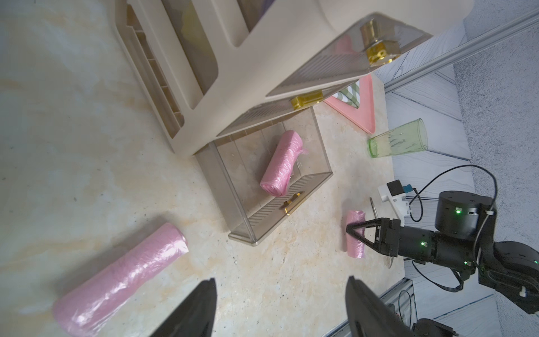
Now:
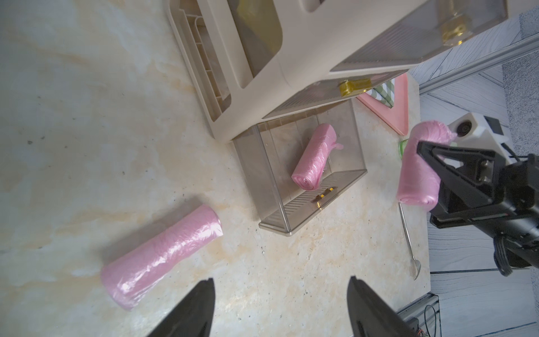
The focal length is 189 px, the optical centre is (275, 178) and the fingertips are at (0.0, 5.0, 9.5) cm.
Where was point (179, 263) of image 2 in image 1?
[144, 285]
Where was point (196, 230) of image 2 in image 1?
[158, 251]
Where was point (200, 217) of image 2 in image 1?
[162, 236]
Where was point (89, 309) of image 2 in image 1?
out of view
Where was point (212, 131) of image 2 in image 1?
[172, 147]
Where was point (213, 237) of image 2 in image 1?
[178, 254]
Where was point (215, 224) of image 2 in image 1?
[179, 242]
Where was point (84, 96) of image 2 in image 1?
[24, 123]
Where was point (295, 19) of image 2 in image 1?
[226, 53]
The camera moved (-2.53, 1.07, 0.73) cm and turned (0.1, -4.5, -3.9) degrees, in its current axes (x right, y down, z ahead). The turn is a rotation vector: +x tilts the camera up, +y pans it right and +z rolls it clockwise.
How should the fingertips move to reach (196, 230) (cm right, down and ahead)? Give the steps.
Same point in image 1: (158, 251)
Lens distortion: small
Corrected for the turn = (158, 251) rotated by (-0.1, 4.5, 3.9) degrees = (173, 241)
Shift in x = 173 − 196 = -23 px
Pixels from centre = 173 − 275 = -102 px
Depth = (focal length × move right − pixels from centre × move ahead) / shift = (189 × (-2.53) − (-102) × 0.73) / (-23) = (-478.17 − (-74.46)) / (-23) = -403.71 / (-23) = 17.6 cm
Right of the camera ≈ -7.4 cm
Down from the camera ≈ 4.6 cm
Offset = (right, down, depth) − fingertips = (-7.4, 4.6, 17.6) − (0.0, 5.0, 9.5) = (-7.4, -0.4, 8.1) cm
Between the fingers? no
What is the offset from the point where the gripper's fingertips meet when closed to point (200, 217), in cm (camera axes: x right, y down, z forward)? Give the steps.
Same point in image 1: (162, 236)
Lens distortion: small
Corrected for the turn = (162, 236) rotated by (-0.1, 4.5, 3.9) degrees = (178, 227)
Shift in x = 178 − 200 = -22 px
Pixels from centre = 178 − 275 = -97 px
Depth = (focal length × move right − pixels from centre × move ahead) / shift = (189 × (-2.53) − (-97) × 0.73) / (-22) = (-478.17 − (-70.81)) / (-22) = -407.36 / (-22) = 18.5 cm
Right of the camera ≈ -7.4 cm
Down from the camera ≈ 3.6 cm
Offset = (right, down, depth) − fingertips = (-7.4, 3.6, 18.5) − (0.0, 5.0, 9.5) = (-7.4, -1.4, 9.0) cm
Between the fingers? no
